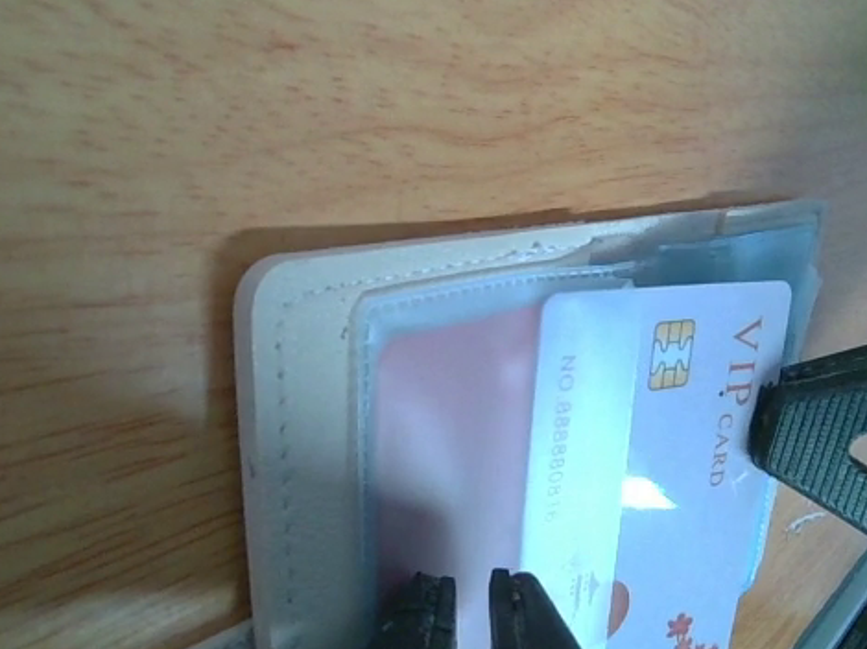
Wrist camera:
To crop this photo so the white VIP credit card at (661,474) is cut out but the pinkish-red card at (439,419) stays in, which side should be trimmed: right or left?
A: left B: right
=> B
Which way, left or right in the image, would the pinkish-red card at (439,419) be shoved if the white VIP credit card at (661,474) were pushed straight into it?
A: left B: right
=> A
